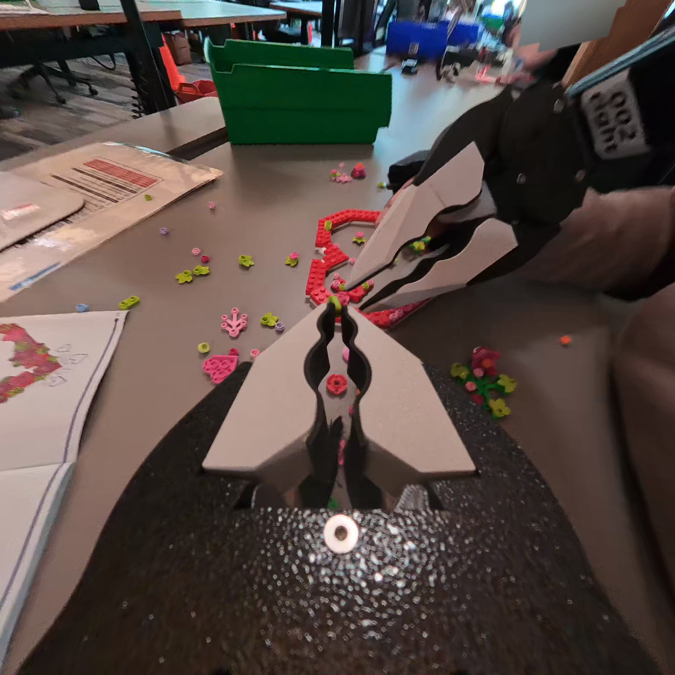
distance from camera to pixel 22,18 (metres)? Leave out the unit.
1.022
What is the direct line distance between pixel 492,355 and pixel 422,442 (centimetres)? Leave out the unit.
18.8
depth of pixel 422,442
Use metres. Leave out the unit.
0.070
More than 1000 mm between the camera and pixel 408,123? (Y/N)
N.
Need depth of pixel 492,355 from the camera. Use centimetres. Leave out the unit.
22.7
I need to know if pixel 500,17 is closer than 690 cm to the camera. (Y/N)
Y.
